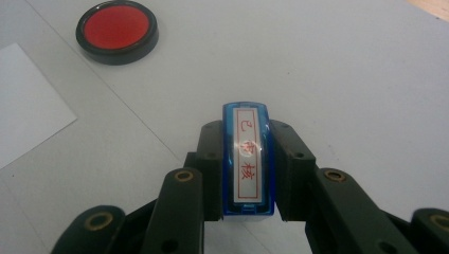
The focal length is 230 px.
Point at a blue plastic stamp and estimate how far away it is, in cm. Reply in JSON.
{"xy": [248, 168], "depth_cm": 8.9}
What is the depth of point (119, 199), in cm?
14.9
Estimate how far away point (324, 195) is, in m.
0.063
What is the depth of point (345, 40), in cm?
22.4
